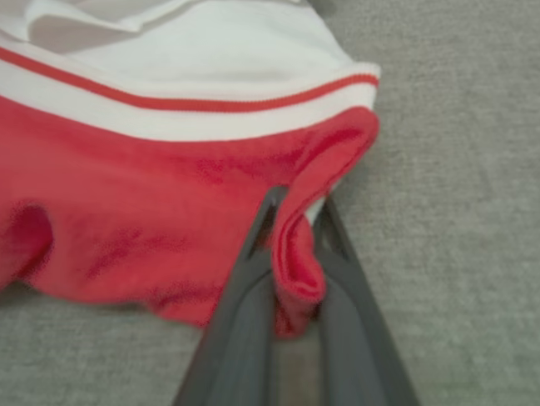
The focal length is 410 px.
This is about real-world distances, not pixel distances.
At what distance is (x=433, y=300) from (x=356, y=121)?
0.138 ft

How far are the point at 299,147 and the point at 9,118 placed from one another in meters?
0.08

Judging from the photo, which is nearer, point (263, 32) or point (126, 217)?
point (126, 217)

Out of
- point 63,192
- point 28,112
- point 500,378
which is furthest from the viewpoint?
point 28,112

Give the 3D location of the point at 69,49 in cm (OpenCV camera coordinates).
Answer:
(-6.2, -4.7, 12.8)

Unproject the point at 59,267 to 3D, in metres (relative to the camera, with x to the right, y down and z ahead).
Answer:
(-0.046, 0.014, 0.094)

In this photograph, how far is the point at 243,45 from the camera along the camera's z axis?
0.12 m

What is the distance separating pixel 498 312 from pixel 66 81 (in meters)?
0.12

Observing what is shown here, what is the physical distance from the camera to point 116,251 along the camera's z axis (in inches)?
3.66

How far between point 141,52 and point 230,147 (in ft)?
0.15

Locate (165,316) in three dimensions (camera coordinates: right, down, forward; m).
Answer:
(-0.022, 0.024, 0.091)

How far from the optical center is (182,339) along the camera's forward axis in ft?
0.29

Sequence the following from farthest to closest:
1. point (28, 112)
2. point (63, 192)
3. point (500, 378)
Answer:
point (28, 112) → point (63, 192) → point (500, 378)

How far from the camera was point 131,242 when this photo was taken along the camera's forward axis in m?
0.09

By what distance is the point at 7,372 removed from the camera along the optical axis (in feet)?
0.30

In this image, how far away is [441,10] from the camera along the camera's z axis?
0.459 feet

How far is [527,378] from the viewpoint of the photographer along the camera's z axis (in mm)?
73

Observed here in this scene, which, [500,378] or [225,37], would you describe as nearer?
[500,378]

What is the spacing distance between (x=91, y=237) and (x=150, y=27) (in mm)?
71

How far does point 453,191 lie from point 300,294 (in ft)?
0.16

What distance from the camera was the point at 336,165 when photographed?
0.09 metres

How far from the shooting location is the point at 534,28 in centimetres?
12.6
